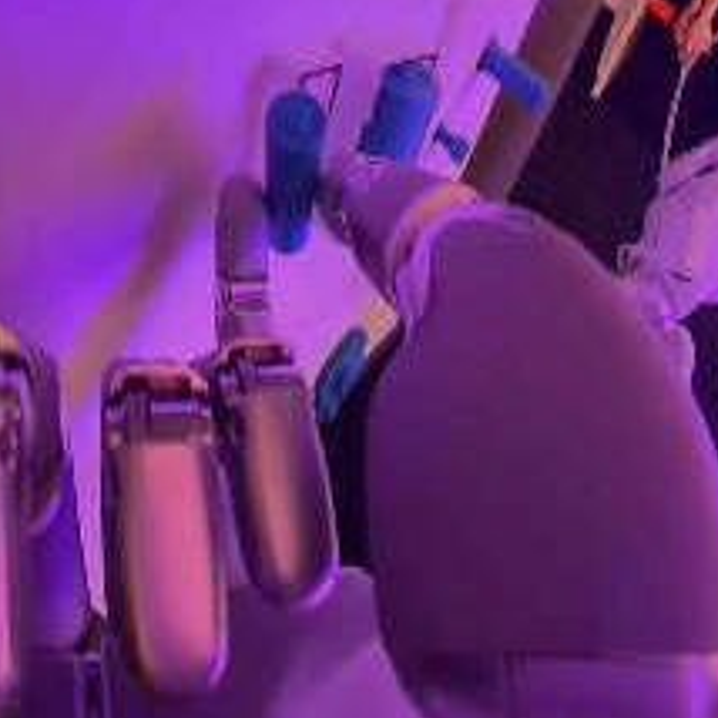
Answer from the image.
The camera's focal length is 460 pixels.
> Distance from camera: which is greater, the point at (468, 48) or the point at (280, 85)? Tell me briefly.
Farther: the point at (468, 48)
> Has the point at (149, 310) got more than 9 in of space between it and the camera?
no
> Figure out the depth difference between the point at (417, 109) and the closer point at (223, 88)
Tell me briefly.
Roughly 1.4 in.
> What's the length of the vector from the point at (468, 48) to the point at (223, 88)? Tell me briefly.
They're about 6.6 in apart.
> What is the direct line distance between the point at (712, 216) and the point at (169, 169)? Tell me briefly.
roughly 16.2 in
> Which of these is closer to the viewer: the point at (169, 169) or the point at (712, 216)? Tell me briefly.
The point at (169, 169) is closest.
